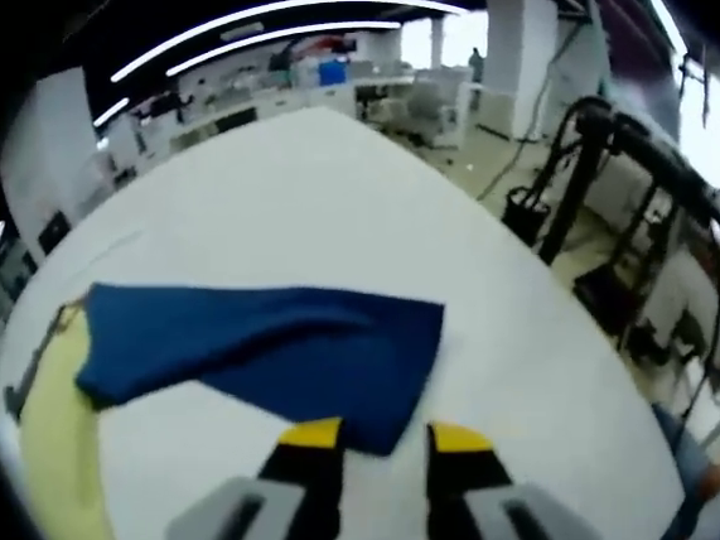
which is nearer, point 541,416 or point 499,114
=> point 541,416
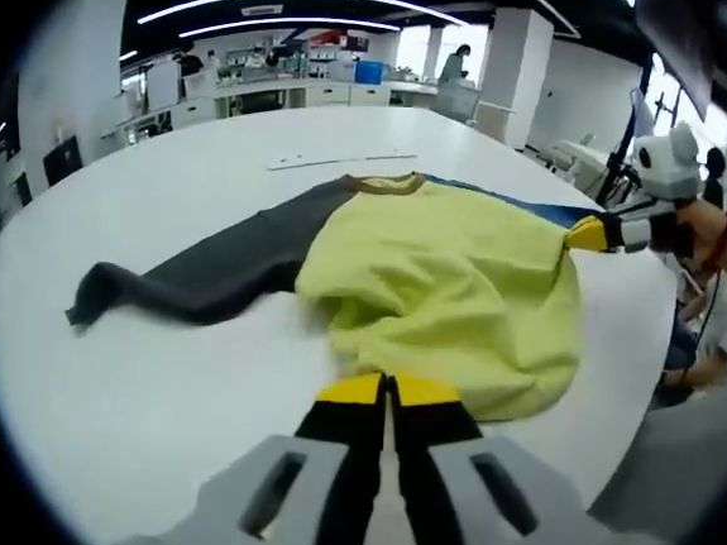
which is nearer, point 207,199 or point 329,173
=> point 207,199
